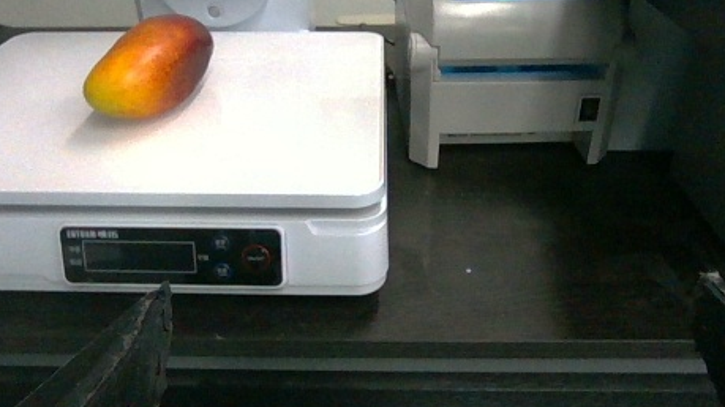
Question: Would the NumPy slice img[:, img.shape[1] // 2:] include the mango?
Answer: no

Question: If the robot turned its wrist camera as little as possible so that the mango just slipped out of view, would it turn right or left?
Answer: right

